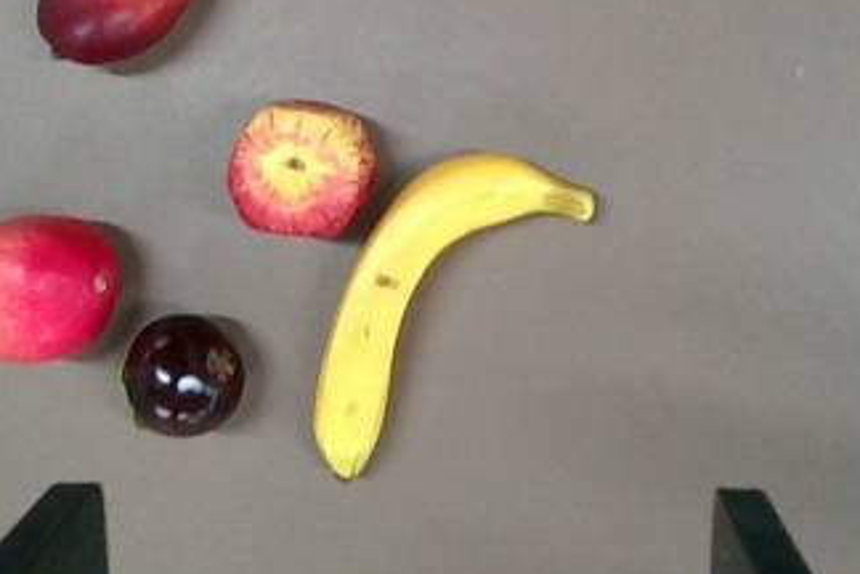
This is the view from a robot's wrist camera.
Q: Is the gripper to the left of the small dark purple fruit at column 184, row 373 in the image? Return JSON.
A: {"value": false}
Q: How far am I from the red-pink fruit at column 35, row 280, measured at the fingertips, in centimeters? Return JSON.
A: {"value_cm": 37.9}
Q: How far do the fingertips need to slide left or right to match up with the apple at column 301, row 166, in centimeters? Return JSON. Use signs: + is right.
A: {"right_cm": -7.1}
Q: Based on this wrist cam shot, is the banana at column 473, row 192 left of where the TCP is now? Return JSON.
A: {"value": false}
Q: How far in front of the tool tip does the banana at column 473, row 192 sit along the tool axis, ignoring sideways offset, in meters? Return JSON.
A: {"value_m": 0.346}
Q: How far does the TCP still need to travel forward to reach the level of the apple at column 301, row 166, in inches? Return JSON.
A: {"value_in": 12.8}
